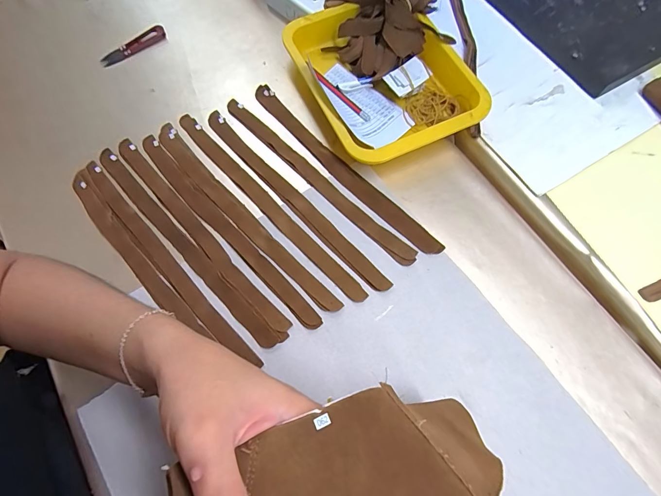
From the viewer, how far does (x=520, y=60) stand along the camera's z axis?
51.9 centimetres

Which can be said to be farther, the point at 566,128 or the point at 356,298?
the point at 566,128

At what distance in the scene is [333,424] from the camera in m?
0.174

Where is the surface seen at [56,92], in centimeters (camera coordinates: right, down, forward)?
(-38.6, -21.9, 50.2)

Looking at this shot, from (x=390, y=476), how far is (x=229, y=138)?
16.57 inches

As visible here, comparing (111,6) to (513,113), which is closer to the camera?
(513,113)

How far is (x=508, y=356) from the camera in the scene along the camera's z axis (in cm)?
37.5

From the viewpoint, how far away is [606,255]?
41.4cm

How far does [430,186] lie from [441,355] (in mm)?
203

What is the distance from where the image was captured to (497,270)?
1.349 feet

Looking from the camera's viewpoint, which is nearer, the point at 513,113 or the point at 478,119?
the point at 478,119

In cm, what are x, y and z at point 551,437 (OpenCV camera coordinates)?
(21.4, 18.3, 34.5)

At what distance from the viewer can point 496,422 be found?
346mm

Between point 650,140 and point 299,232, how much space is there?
482 millimetres

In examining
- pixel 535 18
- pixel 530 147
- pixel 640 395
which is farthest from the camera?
pixel 535 18

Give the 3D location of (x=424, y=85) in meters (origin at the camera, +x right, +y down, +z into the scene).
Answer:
(0.128, -0.221, 0.486)

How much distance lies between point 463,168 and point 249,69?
1.089 ft

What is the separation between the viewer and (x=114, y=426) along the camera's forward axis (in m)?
0.336

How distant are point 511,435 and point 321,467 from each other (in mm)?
260

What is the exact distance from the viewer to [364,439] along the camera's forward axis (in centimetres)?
17.4

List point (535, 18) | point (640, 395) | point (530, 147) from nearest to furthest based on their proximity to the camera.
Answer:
1. point (640, 395)
2. point (530, 147)
3. point (535, 18)

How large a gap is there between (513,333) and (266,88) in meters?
0.435

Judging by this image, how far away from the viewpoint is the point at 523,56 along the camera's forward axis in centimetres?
52.1
